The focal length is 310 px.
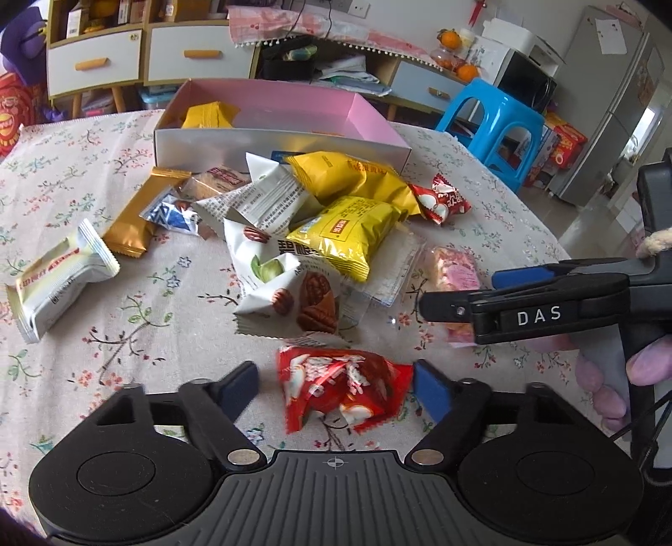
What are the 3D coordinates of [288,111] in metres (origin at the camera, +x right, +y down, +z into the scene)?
(-0.069, -0.253, 0.389)

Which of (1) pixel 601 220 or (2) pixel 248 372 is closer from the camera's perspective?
(2) pixel 248 372

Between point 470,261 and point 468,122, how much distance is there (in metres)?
1.397

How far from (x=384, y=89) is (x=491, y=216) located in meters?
0.948

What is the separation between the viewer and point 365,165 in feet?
0.786

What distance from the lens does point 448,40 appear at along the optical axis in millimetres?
1029

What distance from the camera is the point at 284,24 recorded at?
735mm

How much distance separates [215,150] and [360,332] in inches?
7.68

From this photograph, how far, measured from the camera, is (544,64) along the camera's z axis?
99.7 cm

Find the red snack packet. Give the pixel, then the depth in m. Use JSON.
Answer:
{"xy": [342, 389], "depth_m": 0.129}

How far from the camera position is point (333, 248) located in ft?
0.608

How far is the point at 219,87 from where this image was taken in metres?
0.334

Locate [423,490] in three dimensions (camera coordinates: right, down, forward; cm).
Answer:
(1.6, 3.8, 4.9)

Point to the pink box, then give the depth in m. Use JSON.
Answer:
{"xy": [374, 118], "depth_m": 0.352}

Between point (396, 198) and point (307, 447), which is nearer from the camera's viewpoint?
point (307, 447)

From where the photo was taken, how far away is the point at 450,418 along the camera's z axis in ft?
0.246

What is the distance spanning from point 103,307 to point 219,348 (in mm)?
81

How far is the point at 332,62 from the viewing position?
37.14 inches

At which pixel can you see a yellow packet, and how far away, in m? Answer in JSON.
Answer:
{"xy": [208, 116], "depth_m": 0.242}

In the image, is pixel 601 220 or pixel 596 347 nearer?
pixel 596 347
